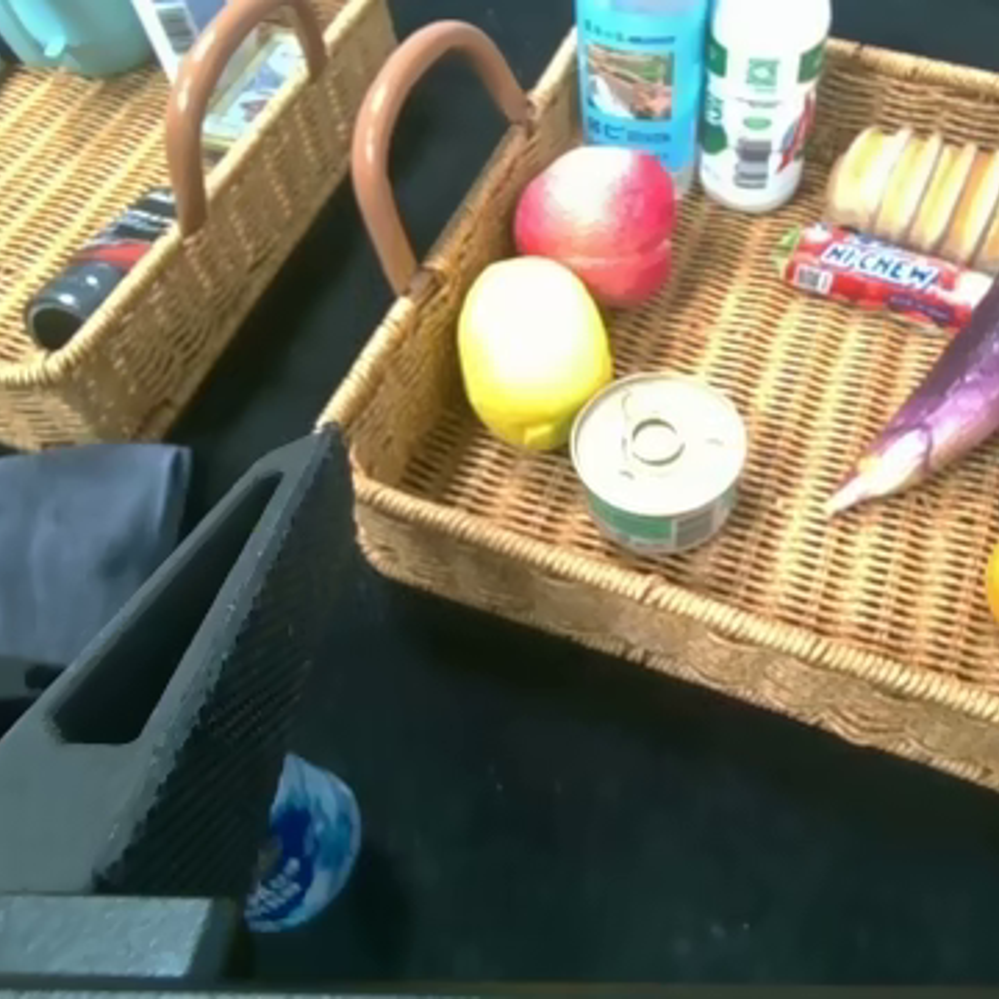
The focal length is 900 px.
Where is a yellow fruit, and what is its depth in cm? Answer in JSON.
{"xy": [534, 345], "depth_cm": 35.2}
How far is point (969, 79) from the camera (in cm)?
41.5
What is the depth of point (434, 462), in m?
0.39
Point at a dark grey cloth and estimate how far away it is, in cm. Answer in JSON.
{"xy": [65, 523], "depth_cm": 34.9}
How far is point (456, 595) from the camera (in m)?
0.36
